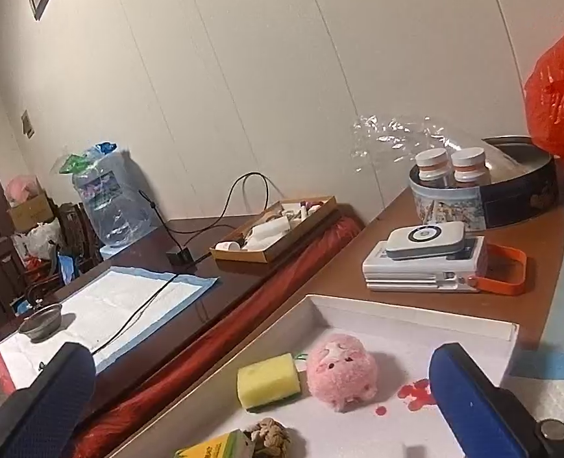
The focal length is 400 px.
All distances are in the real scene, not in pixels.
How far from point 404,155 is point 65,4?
5.661 ft

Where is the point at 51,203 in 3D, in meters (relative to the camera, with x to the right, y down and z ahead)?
(-1.956, -0.219, 3.002)

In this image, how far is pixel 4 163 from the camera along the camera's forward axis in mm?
2982

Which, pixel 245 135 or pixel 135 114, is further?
pixel 135 114

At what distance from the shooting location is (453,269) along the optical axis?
16.33 inches

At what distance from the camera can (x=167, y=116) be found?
1.37 meters

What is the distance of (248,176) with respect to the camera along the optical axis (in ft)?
4.07

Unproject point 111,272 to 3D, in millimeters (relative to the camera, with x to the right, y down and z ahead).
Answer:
(-557, 144, 1222)

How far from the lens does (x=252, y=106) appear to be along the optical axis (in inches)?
42.82

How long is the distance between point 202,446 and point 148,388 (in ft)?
1.18

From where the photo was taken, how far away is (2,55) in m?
2.46

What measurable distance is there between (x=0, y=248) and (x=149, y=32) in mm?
3004

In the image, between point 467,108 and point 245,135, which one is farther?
point 245,135

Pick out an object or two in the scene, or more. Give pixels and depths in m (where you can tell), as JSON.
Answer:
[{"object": "yellow sponge", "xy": [268, 379], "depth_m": 0.362}, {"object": "white tray", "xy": [503, 332], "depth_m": 0.299}, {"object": "pink plush pig", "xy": [343, 372], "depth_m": 0.326}, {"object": "rope knot ball", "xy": [271, 436]}]

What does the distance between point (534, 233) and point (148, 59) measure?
4.295ft

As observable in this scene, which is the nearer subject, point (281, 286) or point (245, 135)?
point (281, 286)

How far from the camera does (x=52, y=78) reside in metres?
1.92

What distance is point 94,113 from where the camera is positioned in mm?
1745
